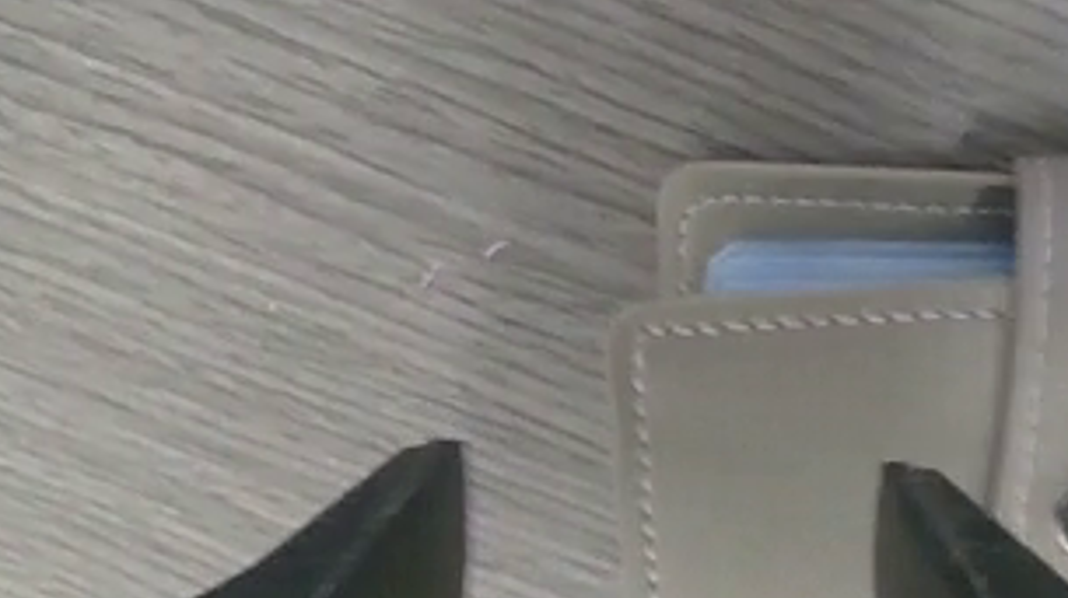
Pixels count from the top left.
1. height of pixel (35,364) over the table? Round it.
0 centimeters
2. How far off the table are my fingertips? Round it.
4 centimeters
